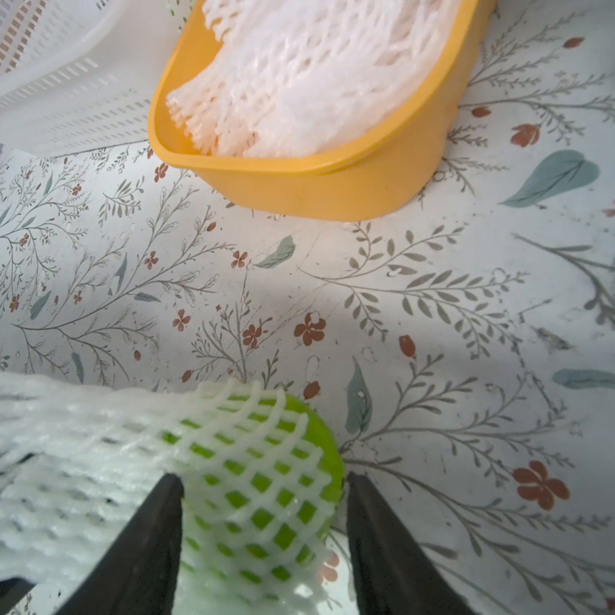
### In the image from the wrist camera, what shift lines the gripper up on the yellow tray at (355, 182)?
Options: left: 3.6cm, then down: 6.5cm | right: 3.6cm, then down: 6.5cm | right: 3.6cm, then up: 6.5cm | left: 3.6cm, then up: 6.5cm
right: 3.6cm, then up: 6.5cm

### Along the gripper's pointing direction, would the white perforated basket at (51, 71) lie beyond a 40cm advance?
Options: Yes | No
No

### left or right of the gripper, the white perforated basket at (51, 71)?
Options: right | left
left

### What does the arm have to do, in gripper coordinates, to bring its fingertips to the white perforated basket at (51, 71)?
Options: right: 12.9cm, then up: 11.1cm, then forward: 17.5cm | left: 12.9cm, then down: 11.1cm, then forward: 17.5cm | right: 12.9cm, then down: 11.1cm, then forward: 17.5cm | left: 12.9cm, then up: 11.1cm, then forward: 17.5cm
left: 12.9cm, then up: 11.1cm, then forward: 17.5cm

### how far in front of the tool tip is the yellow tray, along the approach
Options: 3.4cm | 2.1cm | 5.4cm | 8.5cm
8.5cm

